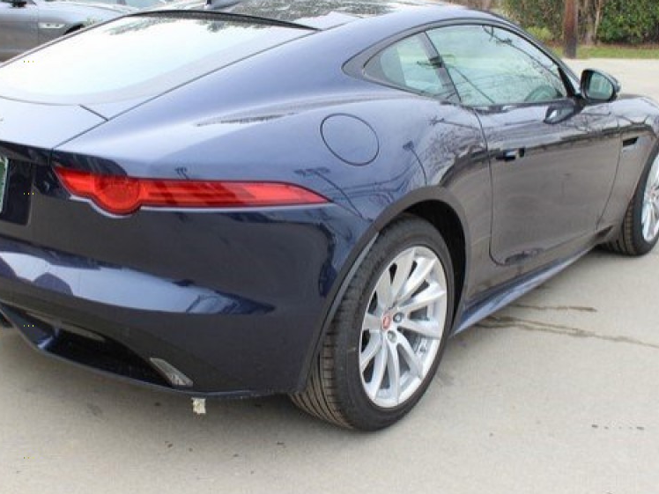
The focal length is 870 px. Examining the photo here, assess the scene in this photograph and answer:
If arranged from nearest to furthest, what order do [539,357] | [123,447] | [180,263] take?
[180,263]
[123,447]
[539,357]

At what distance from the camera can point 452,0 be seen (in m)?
23.3

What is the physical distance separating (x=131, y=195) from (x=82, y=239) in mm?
224

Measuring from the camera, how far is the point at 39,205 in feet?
8.29

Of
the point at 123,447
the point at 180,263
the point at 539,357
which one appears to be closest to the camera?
the point at 180,263

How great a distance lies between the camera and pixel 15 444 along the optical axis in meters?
2.84

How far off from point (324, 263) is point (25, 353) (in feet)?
5.08

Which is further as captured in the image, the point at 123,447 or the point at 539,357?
the point at 539,357

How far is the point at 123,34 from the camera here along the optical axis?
3435 millimetres

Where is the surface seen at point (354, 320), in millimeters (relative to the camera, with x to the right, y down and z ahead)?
(78, 227, 2711)

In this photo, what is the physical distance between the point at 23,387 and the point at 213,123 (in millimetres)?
1366

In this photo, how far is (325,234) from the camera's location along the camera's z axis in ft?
8.44

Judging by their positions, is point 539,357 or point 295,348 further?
point 539,357

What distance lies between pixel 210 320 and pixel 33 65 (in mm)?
1454

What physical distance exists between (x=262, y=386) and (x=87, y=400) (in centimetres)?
86

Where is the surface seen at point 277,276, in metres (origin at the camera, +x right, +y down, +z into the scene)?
(-0.15, 0.08, 2.51)

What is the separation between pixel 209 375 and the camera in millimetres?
2547

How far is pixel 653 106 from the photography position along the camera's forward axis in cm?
495

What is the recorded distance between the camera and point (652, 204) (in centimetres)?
512

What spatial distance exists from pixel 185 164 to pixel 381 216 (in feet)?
2.18

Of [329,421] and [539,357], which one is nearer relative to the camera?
[329,421]

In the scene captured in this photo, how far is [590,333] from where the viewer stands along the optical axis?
13.0 ft

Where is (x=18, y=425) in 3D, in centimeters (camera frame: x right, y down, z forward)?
(-106, 61, 295)
